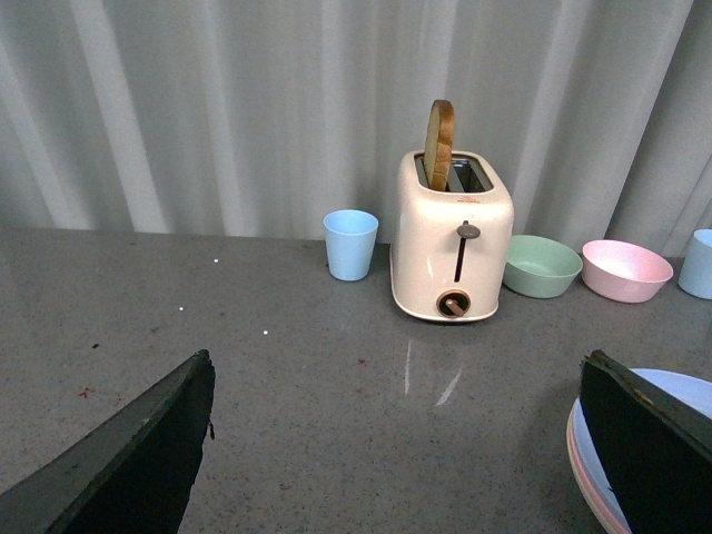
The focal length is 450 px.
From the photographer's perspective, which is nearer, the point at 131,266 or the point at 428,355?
the point at 428,355

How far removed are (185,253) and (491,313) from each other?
0.478 meters

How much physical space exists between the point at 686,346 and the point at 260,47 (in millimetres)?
684

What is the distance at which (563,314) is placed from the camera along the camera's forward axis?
0.600 meters

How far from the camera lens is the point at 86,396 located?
0.452 metres

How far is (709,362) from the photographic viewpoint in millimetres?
527

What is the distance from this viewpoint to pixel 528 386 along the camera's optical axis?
48.3cm

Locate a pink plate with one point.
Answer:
[586,481]

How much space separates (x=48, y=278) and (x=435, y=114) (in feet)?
1.931

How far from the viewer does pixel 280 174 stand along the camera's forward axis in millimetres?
720

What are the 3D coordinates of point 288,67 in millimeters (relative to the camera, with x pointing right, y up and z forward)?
(-95, 293, 627)

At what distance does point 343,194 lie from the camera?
0.716 meters

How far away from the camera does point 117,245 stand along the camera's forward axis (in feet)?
2.390

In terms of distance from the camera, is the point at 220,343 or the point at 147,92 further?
the point at 147,92

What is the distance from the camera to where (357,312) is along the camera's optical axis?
1.938ft

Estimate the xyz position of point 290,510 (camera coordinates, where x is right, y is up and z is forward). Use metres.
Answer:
(-0.052, -0.192, 0.357)

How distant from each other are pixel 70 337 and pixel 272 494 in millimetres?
334

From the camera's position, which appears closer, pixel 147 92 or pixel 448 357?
pixel 448 357
